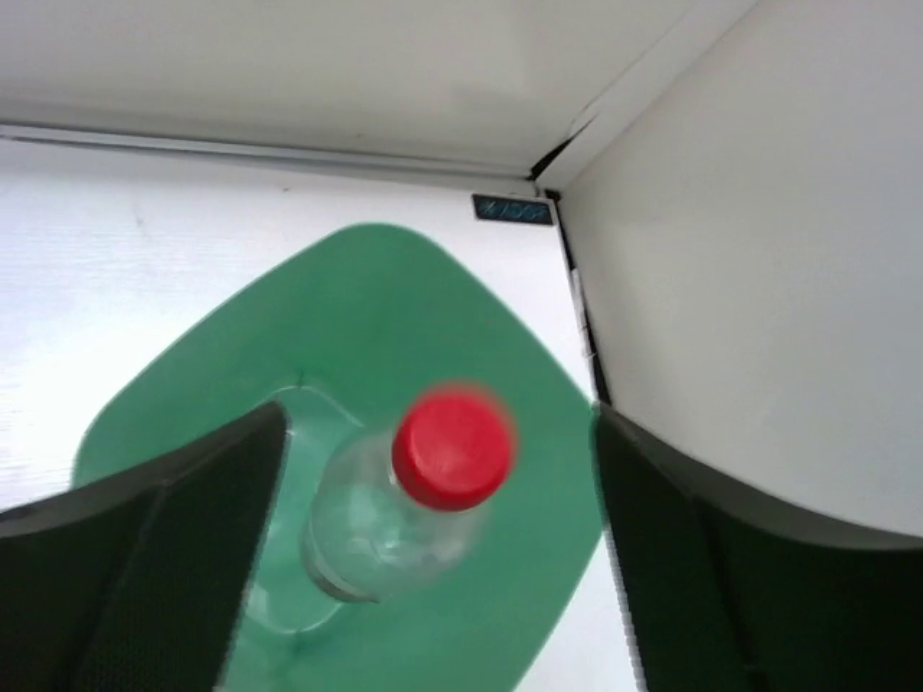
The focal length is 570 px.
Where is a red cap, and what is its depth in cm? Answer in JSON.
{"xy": [433, 470], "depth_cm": 15.1}
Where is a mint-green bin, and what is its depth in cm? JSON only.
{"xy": [201, 382], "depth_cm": 26.7}
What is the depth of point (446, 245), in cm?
61.2
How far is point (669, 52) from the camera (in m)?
0.534
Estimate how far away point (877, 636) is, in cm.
5.4
